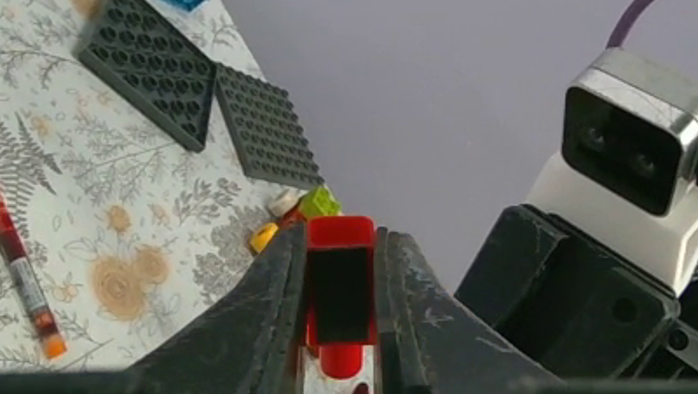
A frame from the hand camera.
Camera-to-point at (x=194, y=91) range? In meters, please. 0.673 m
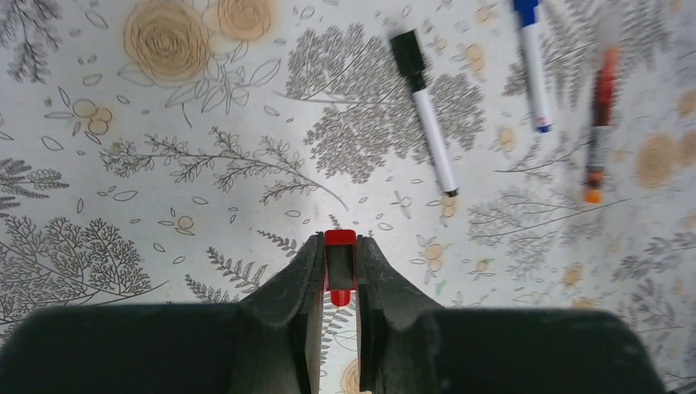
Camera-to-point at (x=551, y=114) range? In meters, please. 0.251 m
